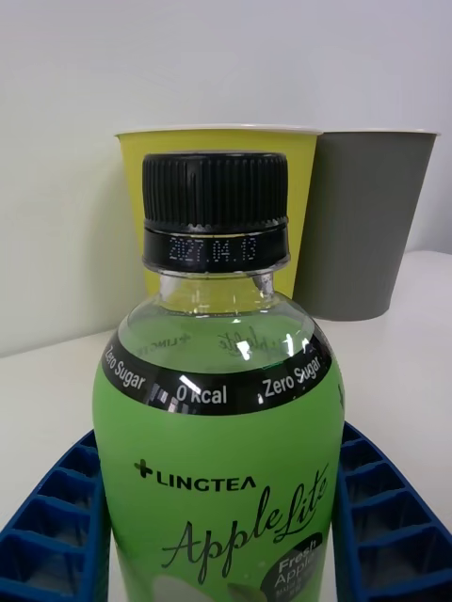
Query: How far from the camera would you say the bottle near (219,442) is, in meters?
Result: 0.071 meters
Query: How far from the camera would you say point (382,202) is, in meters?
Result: 0.423 meters
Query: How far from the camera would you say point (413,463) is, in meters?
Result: 0.264 meters
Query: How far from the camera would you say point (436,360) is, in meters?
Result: 0.395 meters
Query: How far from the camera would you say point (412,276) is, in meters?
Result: 0.669 meters
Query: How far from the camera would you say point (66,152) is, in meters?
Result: 0.394 meters
